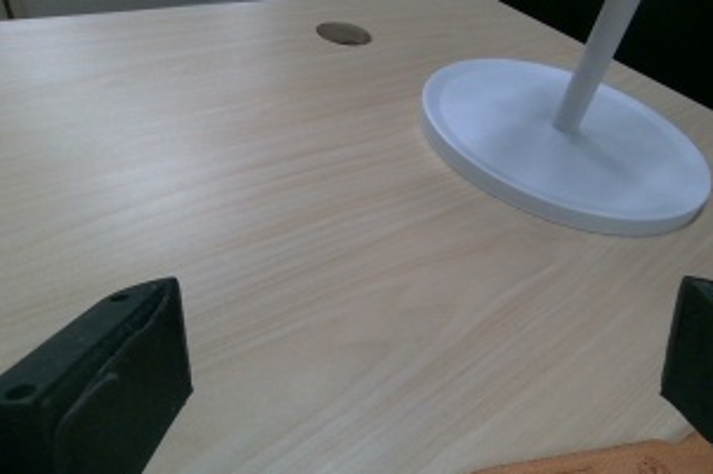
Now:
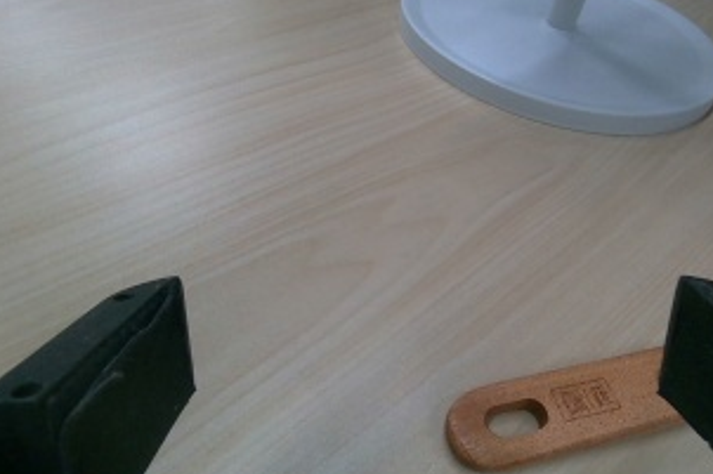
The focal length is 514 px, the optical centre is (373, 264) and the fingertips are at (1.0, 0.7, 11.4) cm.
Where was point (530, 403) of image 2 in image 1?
out of view
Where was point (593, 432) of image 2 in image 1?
out of view
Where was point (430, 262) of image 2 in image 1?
[441, 347]
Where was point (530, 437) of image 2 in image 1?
out of view
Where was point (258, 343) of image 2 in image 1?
[284, 414]
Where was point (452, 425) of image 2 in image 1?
out of view
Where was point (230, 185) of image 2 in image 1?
[262, 263]
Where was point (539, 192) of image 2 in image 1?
[540, 285]
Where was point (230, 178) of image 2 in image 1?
[262, 256]
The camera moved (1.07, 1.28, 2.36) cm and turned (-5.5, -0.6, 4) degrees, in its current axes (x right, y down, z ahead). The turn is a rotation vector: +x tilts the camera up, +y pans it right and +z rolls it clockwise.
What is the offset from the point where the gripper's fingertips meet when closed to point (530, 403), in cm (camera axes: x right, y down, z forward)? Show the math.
In image 1: out of view, so can't triangulate
Depth by eye ≈ 15.9 cm
Right of the camera = (x - centre x) · depth / focal length = (530 - 373) · 15.9 / 514 = 4.9 cm
Down from the camera = (y - centre y) · depth / focal length = (403 - 264) · 15.9 / 514 = 4.3 cm
From the fingertips = (right, down, depth) - fingertips = (4.9, 4.3, 15.9) - (1.0, 0.7, 11.4) = (3.9, 3.6, 4.5) cm
Would the fingertips close on that exact spot? no
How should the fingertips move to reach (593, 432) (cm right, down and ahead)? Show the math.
In image 1: out of view, so can't triangulate
Depth by eye ≈ 15.2 cm
Right of the camera = (x - centre x) · depth / focal length = (593 - 373) · 15.2 / 514 = 6.5 cm
Down from the camera = (y - centre y) · depth / focal length = (432 - 264) · 15.2 / 514 = 5.0 cm
From the fingertips = (right, down, depth) - fingertips = (6.5, 5.0, 15.2) - (1.0, 0.7, 11.4) = (5.5, 4.3, 3.8) cm
Would the fingertips close on that exact spot? no
